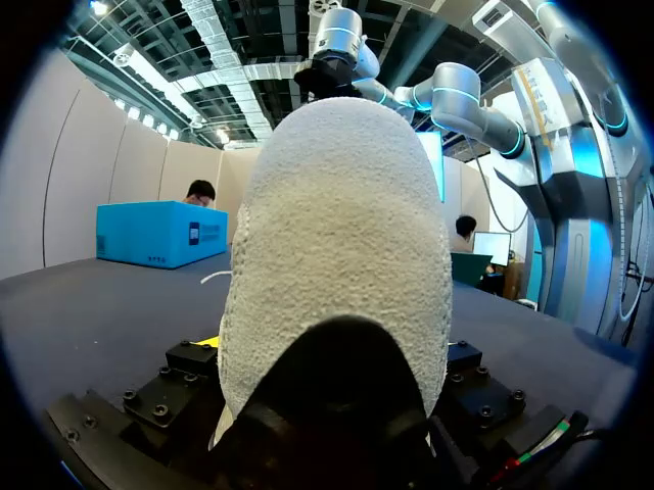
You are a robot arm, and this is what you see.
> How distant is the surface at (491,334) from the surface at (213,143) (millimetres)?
6525 millimetres
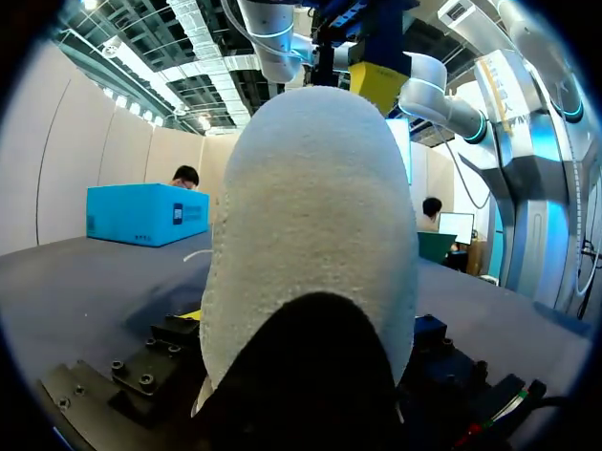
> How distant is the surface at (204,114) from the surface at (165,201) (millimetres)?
5938 millimetres
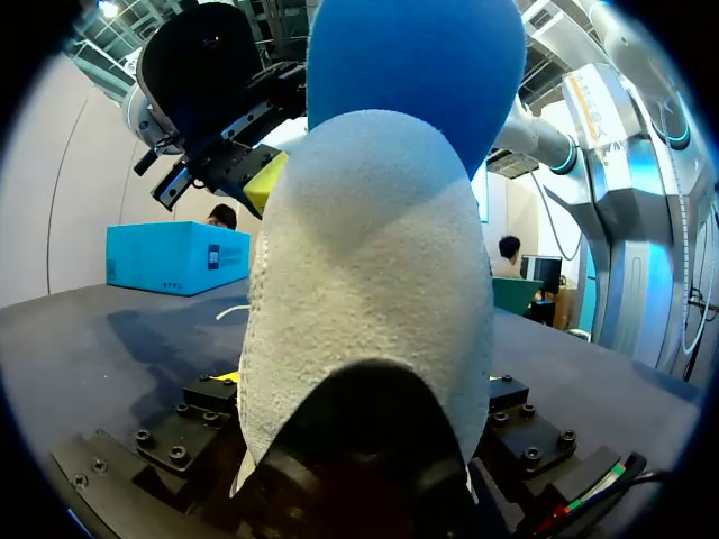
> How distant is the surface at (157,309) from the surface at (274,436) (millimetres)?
349 millimetres
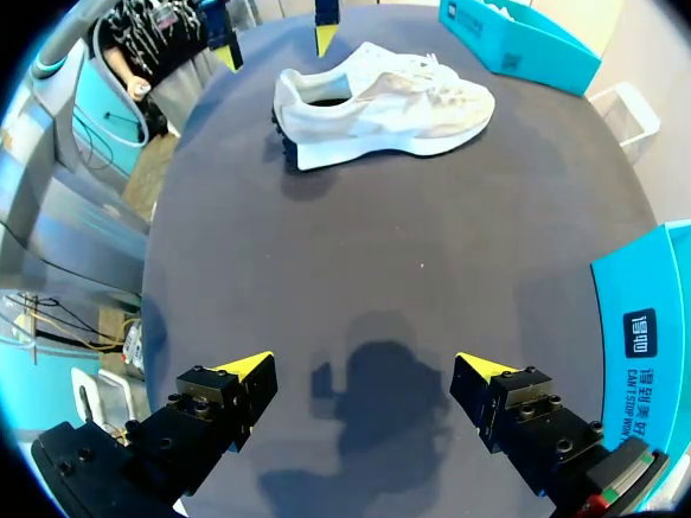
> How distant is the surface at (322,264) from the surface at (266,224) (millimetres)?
89 millimetres
